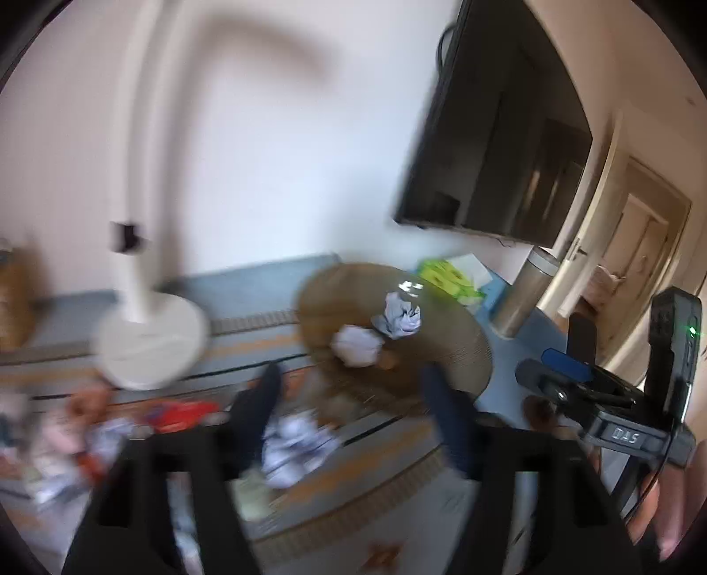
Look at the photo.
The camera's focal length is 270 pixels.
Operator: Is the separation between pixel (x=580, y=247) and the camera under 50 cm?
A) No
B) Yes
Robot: A)
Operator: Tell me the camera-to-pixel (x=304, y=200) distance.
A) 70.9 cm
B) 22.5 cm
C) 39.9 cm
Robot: C)
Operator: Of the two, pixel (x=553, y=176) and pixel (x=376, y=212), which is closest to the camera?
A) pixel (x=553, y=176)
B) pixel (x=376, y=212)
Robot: B)
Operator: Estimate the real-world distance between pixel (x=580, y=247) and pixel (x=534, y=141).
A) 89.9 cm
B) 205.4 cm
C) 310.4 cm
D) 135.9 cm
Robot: D)
